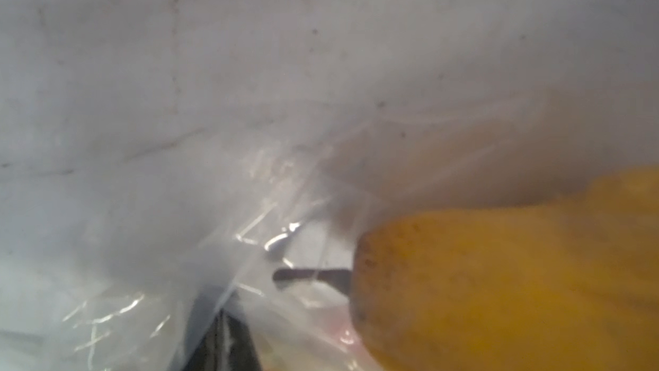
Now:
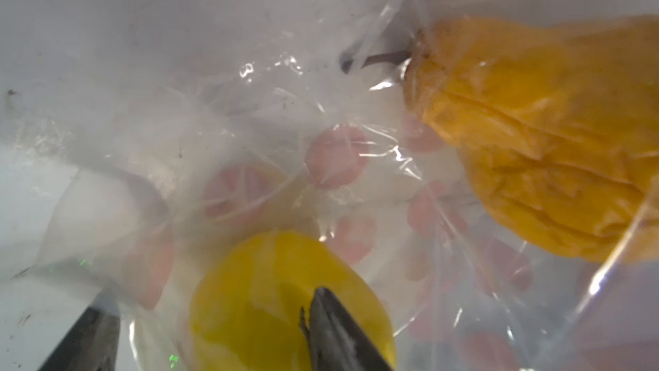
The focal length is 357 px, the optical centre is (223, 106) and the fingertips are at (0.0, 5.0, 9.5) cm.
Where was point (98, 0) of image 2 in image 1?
[61, 192]
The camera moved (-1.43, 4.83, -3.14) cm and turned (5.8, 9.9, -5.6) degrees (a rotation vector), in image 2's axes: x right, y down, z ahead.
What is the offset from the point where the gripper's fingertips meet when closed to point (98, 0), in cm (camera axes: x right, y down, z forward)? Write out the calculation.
Same point in image 1: (61, 192)
Lens distortion: small
Without the rotation = (61, 192) rotated by (-5.8, -9.9, 5.6) degrees = (-38, 221)
Disparity in y = 221 − 0 = 221 px
Pixels from centre = 221 − 106 = 115 px
Depth = (focal length × move down − pixels from centre × move ahead) / disparity = (357 × 4.83 − 115 × (-3.14)) / 221 = (1724.31 − (-361.1)) / 221 = 2085.41 / 221 = 9.4 cm
Right of the camera ≈ -3.3 cm
Down from the camera ≈ -2.6 cm
Offset = (right, down, depth) − fingertips = (-3.3, -2.6, 9.4) − (0.0, 5.0, 9.5) = (-3.3, -7.6, -0.1) cm
Is that point where the fingertips would close? no
